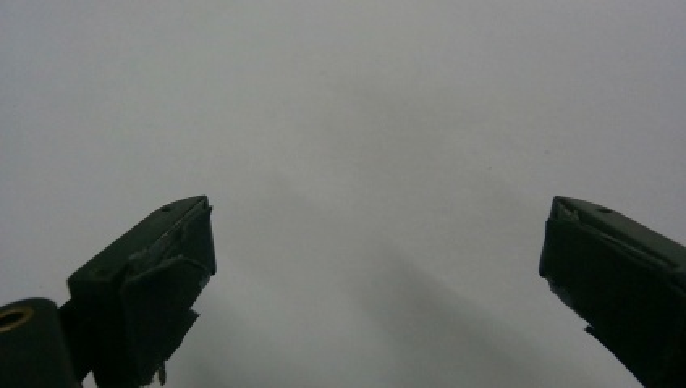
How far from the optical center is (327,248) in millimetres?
155

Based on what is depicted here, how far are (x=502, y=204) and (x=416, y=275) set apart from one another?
51 mm

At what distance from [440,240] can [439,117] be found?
6.6 cm

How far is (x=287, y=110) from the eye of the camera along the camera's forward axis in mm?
190

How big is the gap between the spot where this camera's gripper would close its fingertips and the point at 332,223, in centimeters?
5.0

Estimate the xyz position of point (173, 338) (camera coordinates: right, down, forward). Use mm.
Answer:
(-35, 30, 73)

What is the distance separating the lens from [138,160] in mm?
184

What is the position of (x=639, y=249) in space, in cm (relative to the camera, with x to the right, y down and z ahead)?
(5.6, 1.1, 6.5)

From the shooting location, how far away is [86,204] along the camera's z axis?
17.5cm

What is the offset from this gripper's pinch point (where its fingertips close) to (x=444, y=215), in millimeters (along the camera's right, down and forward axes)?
(37, 3, 45)

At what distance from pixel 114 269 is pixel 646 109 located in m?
0.227

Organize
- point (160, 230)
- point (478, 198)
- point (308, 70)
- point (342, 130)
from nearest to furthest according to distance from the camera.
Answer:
point (160, 230) < point (478, 198) < point (342, 130) < point (308, 70)

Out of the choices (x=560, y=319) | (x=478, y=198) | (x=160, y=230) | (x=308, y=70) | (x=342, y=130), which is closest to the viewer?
(x=160, y=230)

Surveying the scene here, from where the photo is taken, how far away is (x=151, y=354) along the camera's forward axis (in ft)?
0.217

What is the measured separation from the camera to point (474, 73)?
192 millimetres

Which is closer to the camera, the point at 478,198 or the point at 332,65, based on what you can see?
the point at 478,198

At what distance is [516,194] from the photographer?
0.520 feet

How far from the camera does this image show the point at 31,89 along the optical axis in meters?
0.213

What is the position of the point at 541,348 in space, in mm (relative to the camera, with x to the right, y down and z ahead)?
(75, 58, 132)

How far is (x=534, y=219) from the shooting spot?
0.502ft

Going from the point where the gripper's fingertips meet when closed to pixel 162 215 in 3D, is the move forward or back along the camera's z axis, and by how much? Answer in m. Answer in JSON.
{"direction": "back", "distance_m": 0.033}

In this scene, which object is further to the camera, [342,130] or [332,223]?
[342,130]

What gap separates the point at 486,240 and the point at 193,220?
120mm

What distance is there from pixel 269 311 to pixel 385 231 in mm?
60

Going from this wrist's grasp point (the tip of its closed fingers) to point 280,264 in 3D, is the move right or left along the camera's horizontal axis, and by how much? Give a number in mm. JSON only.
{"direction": "left", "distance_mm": 36}

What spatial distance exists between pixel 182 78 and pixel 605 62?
0.238 m

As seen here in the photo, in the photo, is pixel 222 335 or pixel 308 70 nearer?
pixel 222 335
